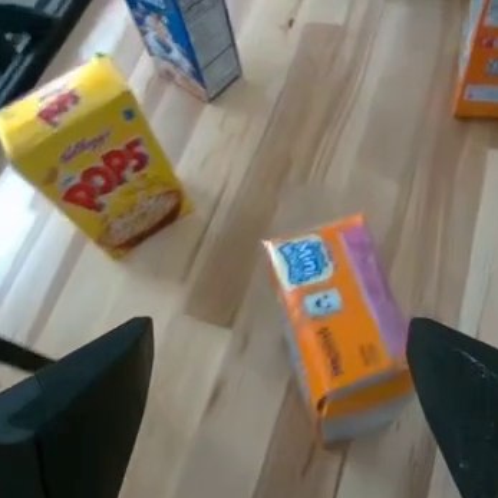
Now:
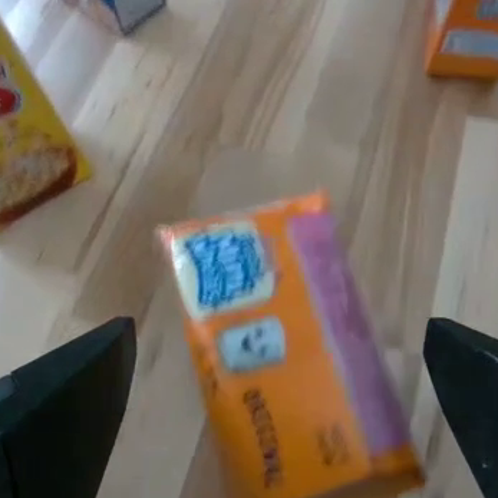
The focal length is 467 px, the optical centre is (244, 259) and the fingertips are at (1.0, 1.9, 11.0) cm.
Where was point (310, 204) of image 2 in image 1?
[355, 219]
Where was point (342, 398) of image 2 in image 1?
[374, 329]
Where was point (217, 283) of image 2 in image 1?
[299, 270]
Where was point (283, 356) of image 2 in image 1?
[340, 308]
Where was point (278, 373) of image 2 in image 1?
[337, 317]
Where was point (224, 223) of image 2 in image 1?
[300, 236]
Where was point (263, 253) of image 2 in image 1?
[326, 252]
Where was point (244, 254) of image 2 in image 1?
[315, 254]
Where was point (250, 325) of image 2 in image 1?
[320, 292]
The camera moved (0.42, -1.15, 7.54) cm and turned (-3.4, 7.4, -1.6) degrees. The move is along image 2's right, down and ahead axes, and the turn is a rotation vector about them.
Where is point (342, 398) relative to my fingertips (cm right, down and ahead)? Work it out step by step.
Same point in image 1: (374, 329)
Lens distortion: small
Corrected for the turn = (374, 329) rotated by (3.4, -7.4, 1.6) degrees = (309, 302)
Shift in y = 302 − 398 = -96 px
Pixels from centre = 302 − 259 = 43 px
Depth = (focal length × move down − pixels from centre × move ahead) / shift = (467 × (-1.15) − 43 × 7.54) / (-96) = (-537.05 − 324.22) / (-96) = -861.27 / (-96) = 9.0 cm
Right of the camera = (x − centre x) × depth / focal length = (342 − 244) × 9.0 / 467 = 1.9 cm
Down from the camera = (y − centre y) × depth / focal length = (398 − 259) × 9.0 / 467 = 2.7 cm
Offset = (right, down, depth) − fingertips = (1.9, 2.7, 9.0) − (1.0, 1.9, 11.0) = (0.9, 0.8, -2.0) cm
If I closed now, would that point be between the fingertips? yes
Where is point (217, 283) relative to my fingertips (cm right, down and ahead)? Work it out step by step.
Same point in image 1: (299, 270)
Lens distortion: small
Corrected for the turn = (299, 270) rotated by (3.4, -7.4, 1.6) degrees = (238, 243)
Shift in y = 243 − 283 = -40 px
Pixels from centre = 243 − 259 = -16 px
Depth = (focal length × move down − pixels from centre × move ahead) / shift = (467 × (-1.15) − (-16) × 7.54) / (-40) = (-537.05 − (-120.64)) / (-40) = -416.41 / (-40) = 10.4 cm
Right of the camera = (x − centre x) × depth / focal length = (217 − 244) × 10.4 / 467 = -0.6 cm
Down from the camera = (y − centre y) × depth / focal length = (283 − 259) × 10.4 / 467 = 0.5 cm
Offset = (right, down, depth) − fingertips = (-0.6, 0.5, 10.4) − (1.0, 1.9, 11.0) = (-1.6, -1.4, -0.6) cm
If I closed now, would that point be between the fingertips? maybe
